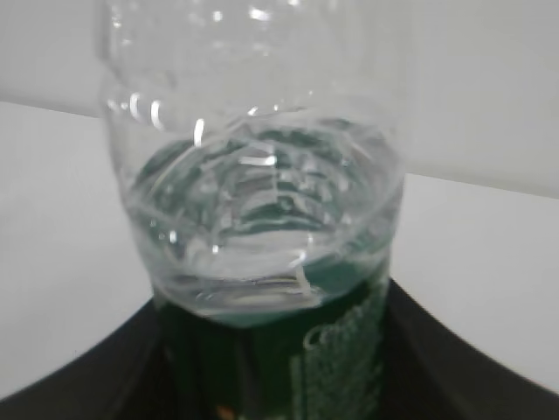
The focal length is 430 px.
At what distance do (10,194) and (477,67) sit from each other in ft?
1.626

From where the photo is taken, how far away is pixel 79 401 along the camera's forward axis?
68mm

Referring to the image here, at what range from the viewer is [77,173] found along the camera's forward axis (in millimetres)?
513

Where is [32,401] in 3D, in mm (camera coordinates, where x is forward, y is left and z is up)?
(67, 39, -32)

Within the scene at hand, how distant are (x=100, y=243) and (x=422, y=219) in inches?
11.52

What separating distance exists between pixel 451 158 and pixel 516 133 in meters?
0.063

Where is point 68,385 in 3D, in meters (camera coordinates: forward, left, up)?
(0.071, 0.035, -0.031)

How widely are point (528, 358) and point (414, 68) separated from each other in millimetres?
263

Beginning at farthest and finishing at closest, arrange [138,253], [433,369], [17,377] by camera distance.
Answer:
[138,253]
[17,377]
[433,369]

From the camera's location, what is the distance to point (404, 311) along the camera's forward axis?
93 millimetres

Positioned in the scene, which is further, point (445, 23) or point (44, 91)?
point (44, 91)

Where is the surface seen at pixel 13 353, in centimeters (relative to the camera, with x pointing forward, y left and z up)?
(28.5, 17.7, -10.6)

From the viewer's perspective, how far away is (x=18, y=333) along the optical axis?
301 mm

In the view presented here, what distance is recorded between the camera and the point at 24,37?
608 mm

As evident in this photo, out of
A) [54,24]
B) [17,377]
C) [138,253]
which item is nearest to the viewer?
[17,377]

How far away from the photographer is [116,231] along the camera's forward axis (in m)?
0.402

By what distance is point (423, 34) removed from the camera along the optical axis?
388mm

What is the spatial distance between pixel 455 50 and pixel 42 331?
40.0cm

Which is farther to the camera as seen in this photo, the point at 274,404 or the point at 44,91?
the point at 44,91

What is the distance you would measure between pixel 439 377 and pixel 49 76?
0.701 m

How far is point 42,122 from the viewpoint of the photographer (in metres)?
0.666

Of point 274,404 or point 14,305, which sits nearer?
point 274,404

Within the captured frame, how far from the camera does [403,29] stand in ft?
1.283
